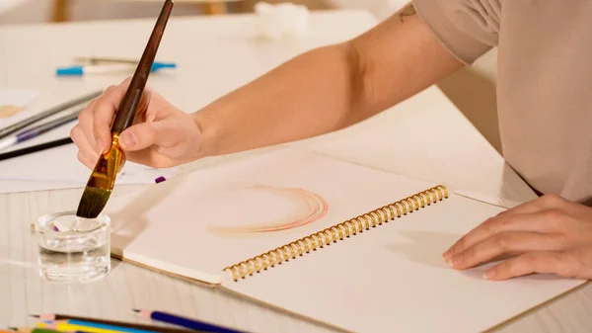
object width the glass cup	0.066 metres
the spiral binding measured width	0.012 metres
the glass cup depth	1.143 metres
